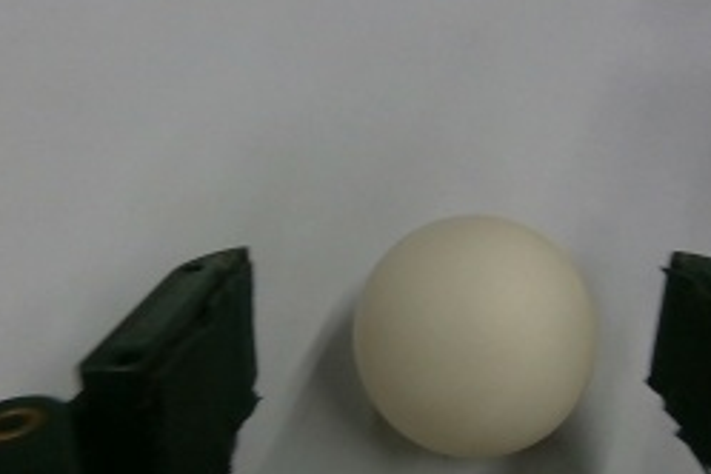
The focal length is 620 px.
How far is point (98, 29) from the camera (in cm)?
16.4
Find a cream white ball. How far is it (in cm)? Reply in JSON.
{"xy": [472, 318], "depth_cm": 8.8}
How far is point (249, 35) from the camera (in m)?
0.166
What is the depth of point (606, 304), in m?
0.132
